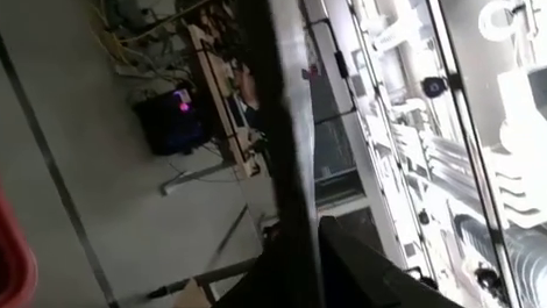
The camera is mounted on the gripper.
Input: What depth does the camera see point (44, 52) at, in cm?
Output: 222.6
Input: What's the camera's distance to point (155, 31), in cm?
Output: 339.5
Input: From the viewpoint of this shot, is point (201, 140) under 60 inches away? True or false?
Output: false
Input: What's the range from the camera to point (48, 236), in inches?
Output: 69.5
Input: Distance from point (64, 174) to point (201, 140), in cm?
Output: 128.5
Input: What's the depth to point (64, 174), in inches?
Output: 79.4
